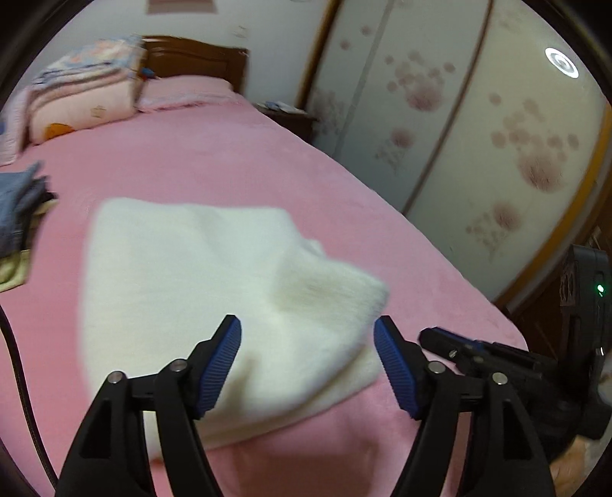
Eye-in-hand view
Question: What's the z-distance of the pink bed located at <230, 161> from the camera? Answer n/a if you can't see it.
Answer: about 55.3 centimetres

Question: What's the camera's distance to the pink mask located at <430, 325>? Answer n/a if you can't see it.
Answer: n/a

